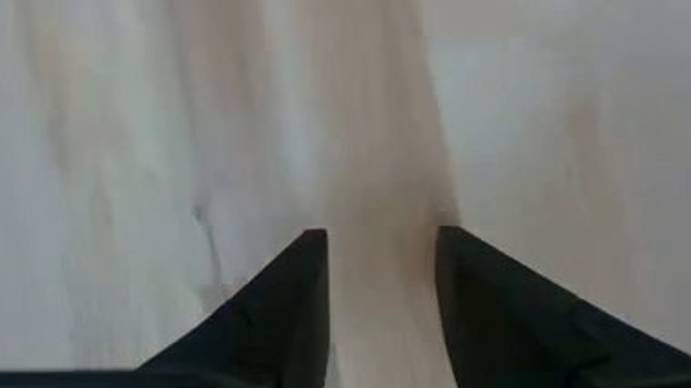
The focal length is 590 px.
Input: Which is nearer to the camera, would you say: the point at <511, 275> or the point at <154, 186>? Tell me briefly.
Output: Pretty sure it's the point at <511, 275>.
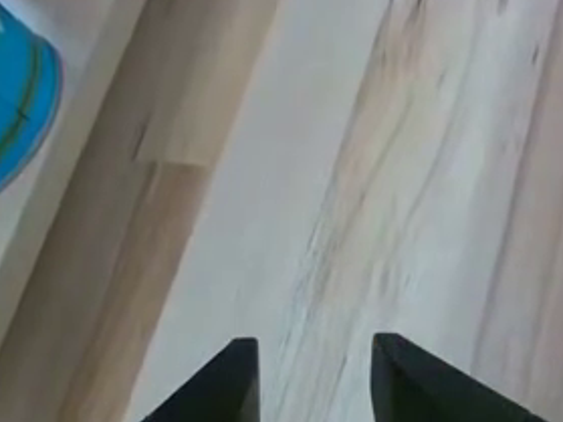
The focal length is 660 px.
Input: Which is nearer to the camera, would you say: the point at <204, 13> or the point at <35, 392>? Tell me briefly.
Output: Pretty sure it's the point at <35, 392>.
